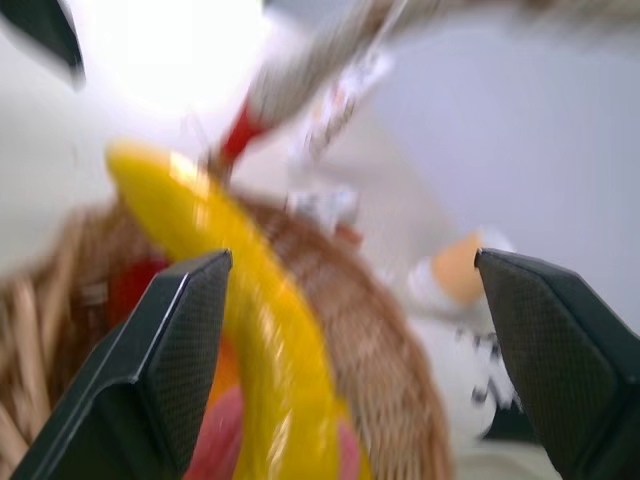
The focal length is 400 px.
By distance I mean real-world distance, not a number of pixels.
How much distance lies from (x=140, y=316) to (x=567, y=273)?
0.08 metres

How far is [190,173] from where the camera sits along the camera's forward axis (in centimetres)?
15.0

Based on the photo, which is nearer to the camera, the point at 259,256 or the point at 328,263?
the point at 259,256

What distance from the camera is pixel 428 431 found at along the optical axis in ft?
0.64

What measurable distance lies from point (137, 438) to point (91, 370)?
0.043 ft

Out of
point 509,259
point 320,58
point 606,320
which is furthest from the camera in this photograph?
point 320,58

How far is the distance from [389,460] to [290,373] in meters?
0.12

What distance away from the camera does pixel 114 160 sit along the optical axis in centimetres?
14.8

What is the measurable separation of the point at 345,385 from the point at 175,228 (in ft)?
0.49

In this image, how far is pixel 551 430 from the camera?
0.238ft

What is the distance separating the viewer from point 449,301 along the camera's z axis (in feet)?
1.35

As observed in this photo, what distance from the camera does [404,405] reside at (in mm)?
209

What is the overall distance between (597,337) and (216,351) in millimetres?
74

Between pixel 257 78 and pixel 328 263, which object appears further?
pixel 328 263

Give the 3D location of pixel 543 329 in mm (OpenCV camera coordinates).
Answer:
(43, 17, 74)

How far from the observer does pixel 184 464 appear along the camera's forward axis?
0.07 meters

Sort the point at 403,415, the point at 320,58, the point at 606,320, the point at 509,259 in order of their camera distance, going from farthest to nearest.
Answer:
the point at 403,415
the point at 320,58
the point at 509,259
the point at 606,320

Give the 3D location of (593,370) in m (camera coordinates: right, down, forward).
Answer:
(0.043, 0.020, 0.061)

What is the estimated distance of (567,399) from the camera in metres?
0.07

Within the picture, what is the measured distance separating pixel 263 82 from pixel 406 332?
6.17 inches

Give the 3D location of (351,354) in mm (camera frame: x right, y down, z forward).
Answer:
(22, 70, 240)

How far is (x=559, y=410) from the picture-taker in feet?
0.23

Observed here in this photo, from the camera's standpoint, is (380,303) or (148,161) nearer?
(148,161)
